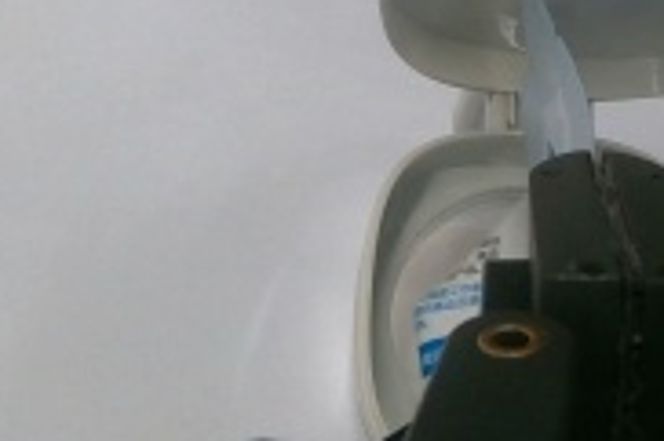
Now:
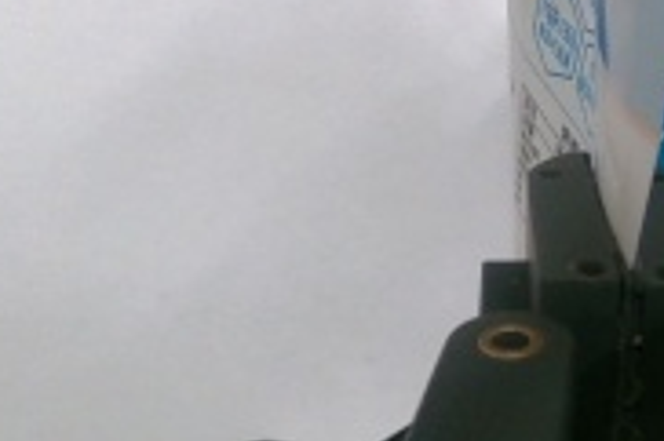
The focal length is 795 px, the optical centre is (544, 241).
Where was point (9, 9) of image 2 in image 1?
out of view
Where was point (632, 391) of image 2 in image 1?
on the gripper
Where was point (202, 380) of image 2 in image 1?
out of view
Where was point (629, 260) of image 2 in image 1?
on the gripper
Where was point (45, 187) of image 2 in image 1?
out of view
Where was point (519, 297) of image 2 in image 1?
on the gripper
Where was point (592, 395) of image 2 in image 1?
on the gripper
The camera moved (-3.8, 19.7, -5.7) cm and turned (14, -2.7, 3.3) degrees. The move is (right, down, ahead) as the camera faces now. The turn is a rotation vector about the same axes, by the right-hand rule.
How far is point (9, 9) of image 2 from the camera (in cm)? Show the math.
Match in image 1: out of view, so can't triangulate
Depth ≈ 24.7 cm
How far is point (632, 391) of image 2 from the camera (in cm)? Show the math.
Match in image 1: it moves with the camera, so can't triangulate
Depth ≈ 8.9 cm
